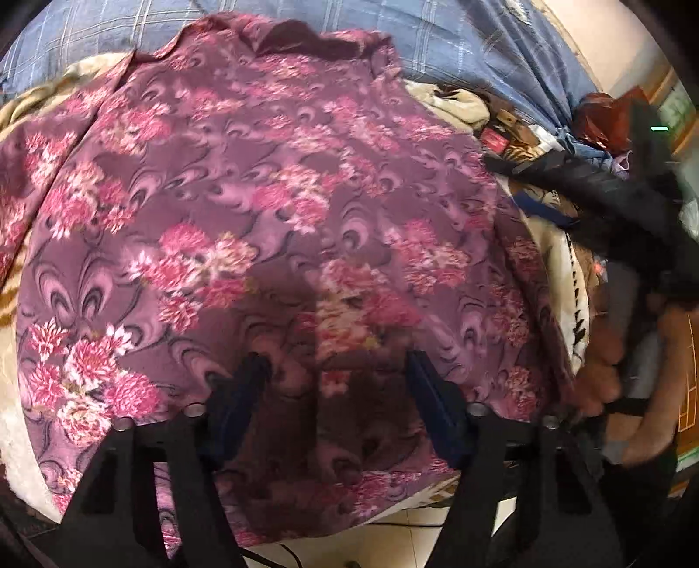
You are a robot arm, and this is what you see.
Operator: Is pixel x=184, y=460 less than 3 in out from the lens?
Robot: yes
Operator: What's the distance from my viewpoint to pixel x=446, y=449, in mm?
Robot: Roughly 60 mm from the viewpoint.
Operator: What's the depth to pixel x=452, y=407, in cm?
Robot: Approximately 6.8 cm.
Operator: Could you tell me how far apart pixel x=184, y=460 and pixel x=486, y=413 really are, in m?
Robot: Roughly 0.082 m.
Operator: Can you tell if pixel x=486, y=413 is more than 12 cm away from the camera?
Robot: no
